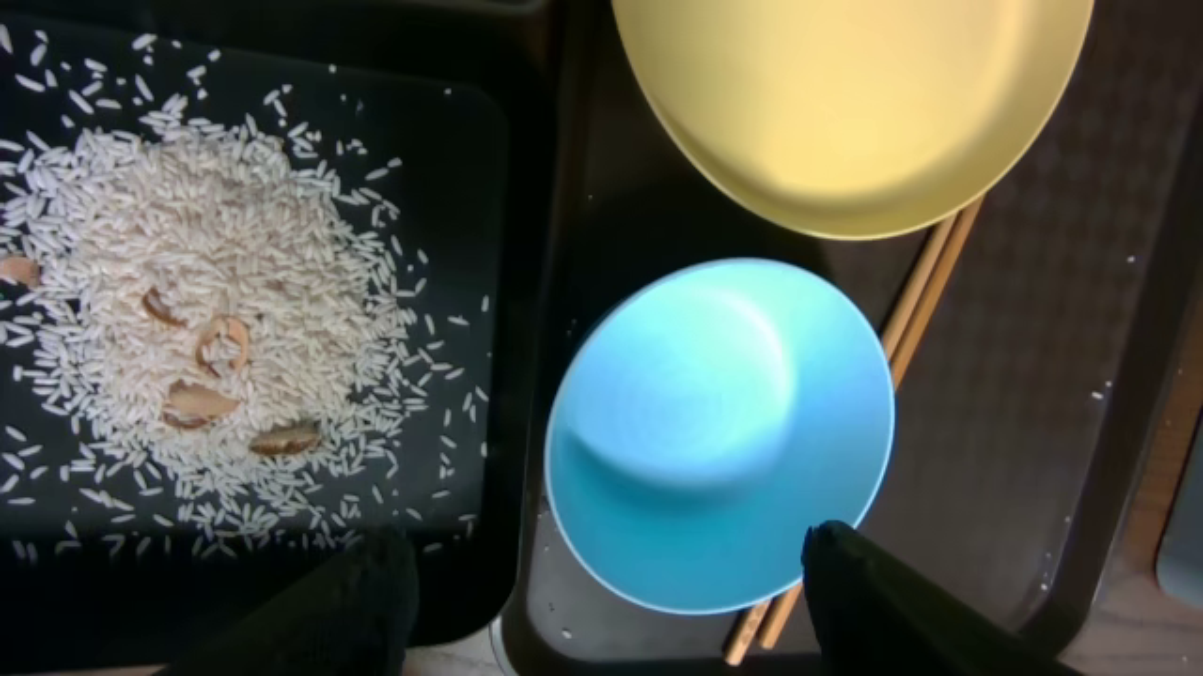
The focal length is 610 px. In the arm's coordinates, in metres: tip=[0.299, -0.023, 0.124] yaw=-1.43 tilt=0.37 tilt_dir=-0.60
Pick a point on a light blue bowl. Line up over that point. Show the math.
Light blue bowl: pixel (720, 429)
Spot straight below the gripper: (511, 370)
Offset right in the image ≈ 0.083 m
Offset up in the image ≈ -0.028 m
Image right, in the arm's axes = (cos(yaw), sin(yaw)) = (cos(-1.43), sin(-1.43)) = (0.140, -0.990)
Image up, in the arm's axes = (-sin(yaw), cos(yaw)) = (0.990, 0.140)
Move = offset right × image right + offset up × image up = 0.083 × (0.140, -0.990) + (-0.028) × (0.990, 0.140) = (-0.016, -0.086) m
New position = tip + move = (0.299, -0.023) + (-0.016, -0.086) = (0.283, -0.109) m
Distance to move = √((-0.016)² + (-0.086)²) = 0.087 m
Lined up already (within 0.02 m)? 0.087 ≥ 0.02, so no
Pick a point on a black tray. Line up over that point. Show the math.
Black tray: pixel (1029, 395)
Spot straight below the gripper: (511, 370)
Offset right in the image ≈ 0.236 m
Offset up in the image ≈ -0.023 m
Image right, in the arm's axes = (cos(yaw), sin(yaw)) = (cos(-1.43), sin(-1.43)) = (0.140, -0.990)
Image up, in the arm's axes = (-sin(yaw), cos(yaw)) = (0.990, 0.140)
Move = offset right × image right + offset up × image up = 0.236 × (0.140, -0.990) + (-0.023) × (0.990, 0.140) = (0.010, -0.237) m
New position = tip + move = (0.299, -0.023) + (0.010, -0.237) = (0.309, -0.260) m
Distance to move = √(0.010² + (-0.237)²) = 0.237 m
Lined up already (within 0.02 m)? 0.237 ≥ 0.02, so no
